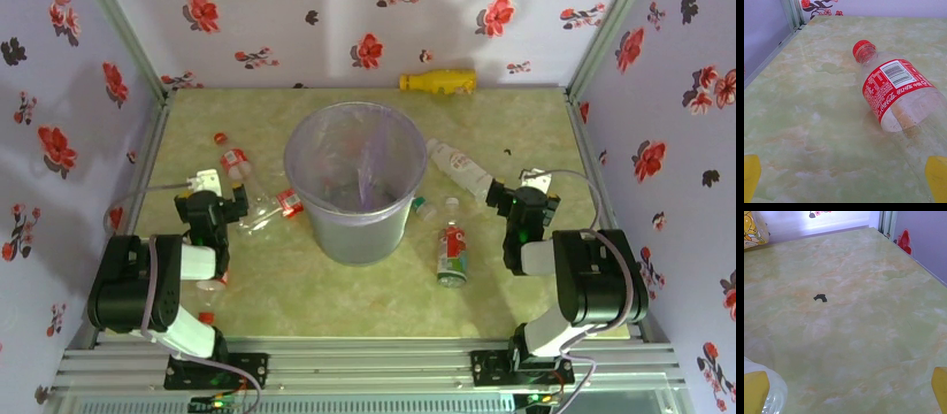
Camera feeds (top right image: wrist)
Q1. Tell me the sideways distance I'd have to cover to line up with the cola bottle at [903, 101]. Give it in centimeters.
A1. Right: 5.2 cm

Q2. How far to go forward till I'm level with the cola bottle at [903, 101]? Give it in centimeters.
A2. 5.6 cm

